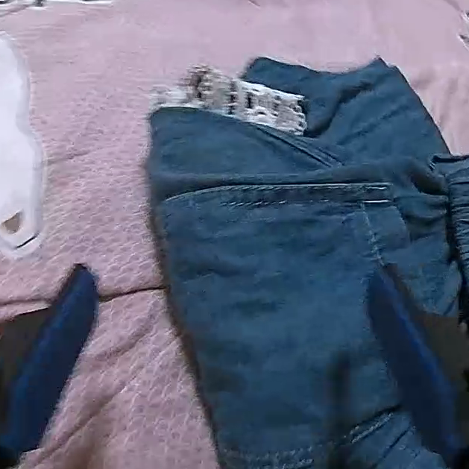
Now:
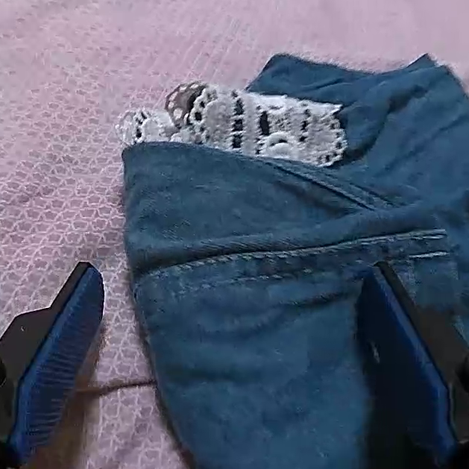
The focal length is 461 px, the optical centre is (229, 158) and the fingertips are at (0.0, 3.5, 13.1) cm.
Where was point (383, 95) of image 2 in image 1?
[335, 89]
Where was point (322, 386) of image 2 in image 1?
[288, 283]
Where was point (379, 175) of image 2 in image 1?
[333, 146]
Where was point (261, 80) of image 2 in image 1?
[246, 74]
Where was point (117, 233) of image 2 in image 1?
[138, 179]
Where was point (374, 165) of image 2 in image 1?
[329, 140]
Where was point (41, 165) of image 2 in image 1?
[81, 134]
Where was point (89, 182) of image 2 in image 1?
[116, 147]
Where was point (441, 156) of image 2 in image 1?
[383, 136]
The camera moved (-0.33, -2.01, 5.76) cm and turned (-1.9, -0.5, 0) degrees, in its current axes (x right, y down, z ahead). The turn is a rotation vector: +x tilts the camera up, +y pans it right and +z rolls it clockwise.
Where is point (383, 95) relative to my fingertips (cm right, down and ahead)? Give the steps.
In image 1: (335, 89)
Lens distortion: too large to triangulate
Depth by eye ≈ 18.5 cm
Right of the camera ≈ 6.5 cm
Down from the camera ≈ -2.6 cm
From the fingertips = (right, down, depth) - fingertips = (6.5, -2.6, 18.5) - (0.0, 3.5, 13.1) = (6.5, -6.1, 5.4) cm
Would the fingertips close on that exact spot? no
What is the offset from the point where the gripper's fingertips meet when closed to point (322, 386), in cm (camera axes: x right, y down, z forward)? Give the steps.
In image 1: (288, 283)
Lens distortion: too large to triangulate
Depth by eye ≈ 10.5 cm
Right of the camera ≈ 2.4 cm
Down from the camera ≈ 5.8 cm
From the fingertips = (right, down, depth) - fingertips = (2.4, 5.8, 10.5) - (0.0, 3.5, 13.1) = (2.4, 2.3, -2.6) cm
Would the fingertips close on that exact spot? maybe
